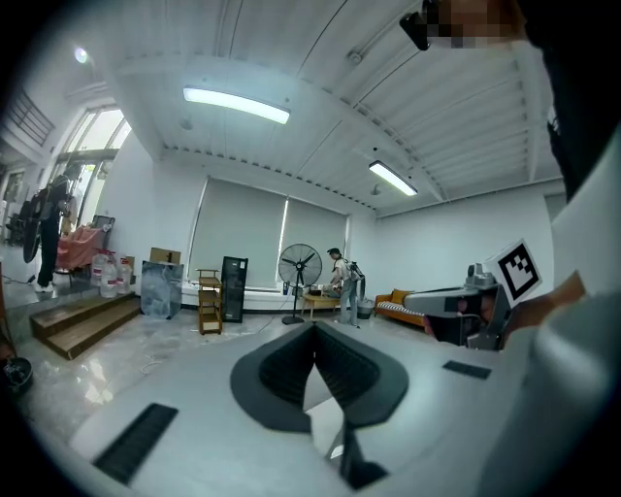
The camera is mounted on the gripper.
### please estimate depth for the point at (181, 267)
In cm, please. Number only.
199.5

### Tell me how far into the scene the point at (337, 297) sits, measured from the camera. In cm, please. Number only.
294.8

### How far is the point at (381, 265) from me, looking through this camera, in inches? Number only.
156.2

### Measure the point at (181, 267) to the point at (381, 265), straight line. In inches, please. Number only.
183.5

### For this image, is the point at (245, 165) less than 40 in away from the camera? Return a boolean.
False

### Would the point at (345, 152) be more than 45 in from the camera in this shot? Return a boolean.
True

